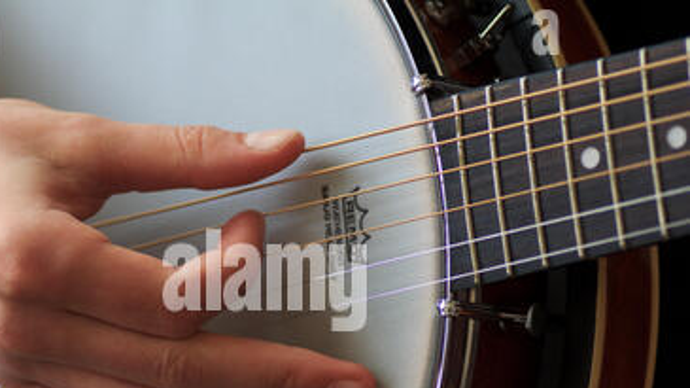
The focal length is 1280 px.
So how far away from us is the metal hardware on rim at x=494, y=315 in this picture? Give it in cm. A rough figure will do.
around 34 cm
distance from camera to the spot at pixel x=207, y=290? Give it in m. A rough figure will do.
around 0.35 m
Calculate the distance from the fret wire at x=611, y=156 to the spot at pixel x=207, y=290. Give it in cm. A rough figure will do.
around 11 cm
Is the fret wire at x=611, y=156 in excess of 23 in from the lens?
nope
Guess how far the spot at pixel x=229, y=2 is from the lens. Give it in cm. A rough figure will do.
around 39 cm
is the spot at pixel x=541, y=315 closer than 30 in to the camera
yep
